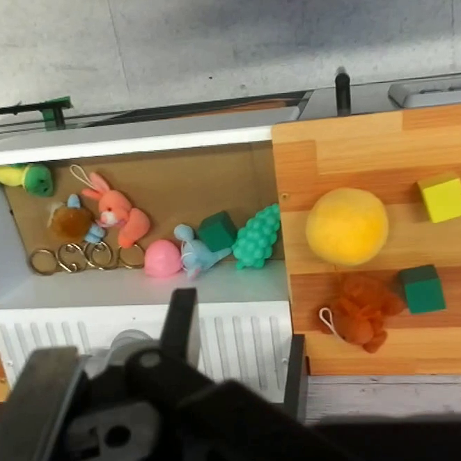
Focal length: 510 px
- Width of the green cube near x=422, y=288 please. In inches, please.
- 1.3 inches
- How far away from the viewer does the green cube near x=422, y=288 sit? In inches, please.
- 16.8 inches
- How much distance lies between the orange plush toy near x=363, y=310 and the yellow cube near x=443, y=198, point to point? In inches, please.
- 4.5 inches
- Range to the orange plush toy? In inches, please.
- 17.1 inches
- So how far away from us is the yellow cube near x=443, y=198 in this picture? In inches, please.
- 15.5 inches
